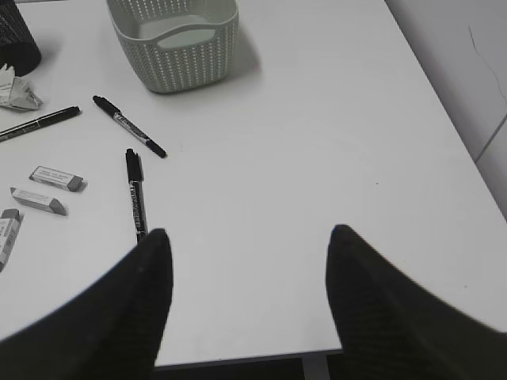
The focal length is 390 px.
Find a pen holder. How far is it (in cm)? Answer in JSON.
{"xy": [20, 53], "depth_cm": 53.0}
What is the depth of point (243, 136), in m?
0.467
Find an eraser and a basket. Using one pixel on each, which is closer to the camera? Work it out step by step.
Eraser: at (46, 176), depth ≈ 42.3 cm
Basket: at (178, 43), depth ≈ 49.6 cm
Depths: 42.3 < 49.6
Closer: eraser
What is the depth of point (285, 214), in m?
0.399
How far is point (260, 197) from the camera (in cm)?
41.3
